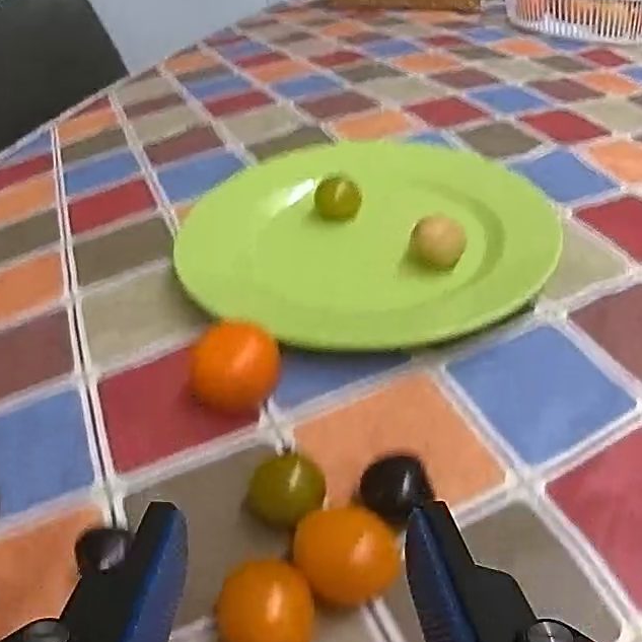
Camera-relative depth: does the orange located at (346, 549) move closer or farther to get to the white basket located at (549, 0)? farther
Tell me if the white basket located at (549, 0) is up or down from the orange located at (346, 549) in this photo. up
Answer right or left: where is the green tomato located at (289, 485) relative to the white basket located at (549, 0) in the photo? left
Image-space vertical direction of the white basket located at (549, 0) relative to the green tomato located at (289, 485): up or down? up
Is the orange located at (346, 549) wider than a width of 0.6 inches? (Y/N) Y
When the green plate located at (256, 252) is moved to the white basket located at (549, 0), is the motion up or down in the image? up
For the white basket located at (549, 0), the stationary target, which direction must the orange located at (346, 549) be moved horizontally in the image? right
